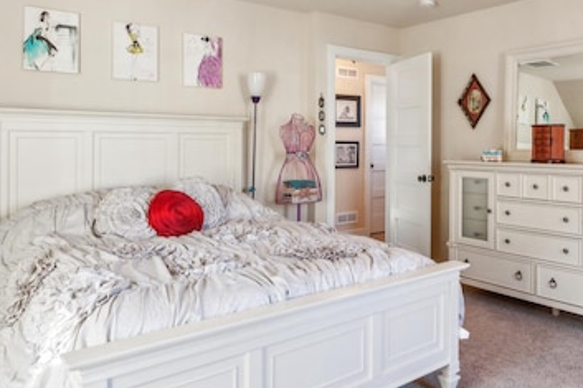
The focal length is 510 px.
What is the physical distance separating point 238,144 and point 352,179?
2370 mm

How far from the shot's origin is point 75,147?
3541mm

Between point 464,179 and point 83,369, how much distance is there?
3069 mm

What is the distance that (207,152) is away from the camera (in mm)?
3995

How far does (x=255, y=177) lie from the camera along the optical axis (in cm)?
432

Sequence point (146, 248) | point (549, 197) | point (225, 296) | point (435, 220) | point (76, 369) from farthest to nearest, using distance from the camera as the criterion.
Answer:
point (435, 220), point (549, 197), point (146, 248), point (225, 296), point (76, 369)

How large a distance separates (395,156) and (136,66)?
7.84ft

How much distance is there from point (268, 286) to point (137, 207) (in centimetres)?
133

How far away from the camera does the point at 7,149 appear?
333cm

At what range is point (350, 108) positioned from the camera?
6052mm

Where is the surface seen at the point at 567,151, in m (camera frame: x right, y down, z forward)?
(2.06, -0.31, 3.55)

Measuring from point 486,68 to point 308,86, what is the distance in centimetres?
157

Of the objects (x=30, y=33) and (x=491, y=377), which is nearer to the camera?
(x=491, y=377)

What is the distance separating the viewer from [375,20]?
4.63 metres

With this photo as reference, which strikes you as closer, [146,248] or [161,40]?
[146,248]

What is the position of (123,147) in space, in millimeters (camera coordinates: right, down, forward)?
(-1112, -333, 3690)

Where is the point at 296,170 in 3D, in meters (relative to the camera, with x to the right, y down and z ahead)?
(0.06, -0.21, 4.35)

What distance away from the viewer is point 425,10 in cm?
422

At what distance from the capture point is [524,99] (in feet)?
12.6

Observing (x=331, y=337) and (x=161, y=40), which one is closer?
(x=331, y=337)

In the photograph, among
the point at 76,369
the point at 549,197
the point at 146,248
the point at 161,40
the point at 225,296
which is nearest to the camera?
the point at 76,369

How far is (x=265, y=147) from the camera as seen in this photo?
172 inches

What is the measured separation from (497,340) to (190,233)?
1.97 m
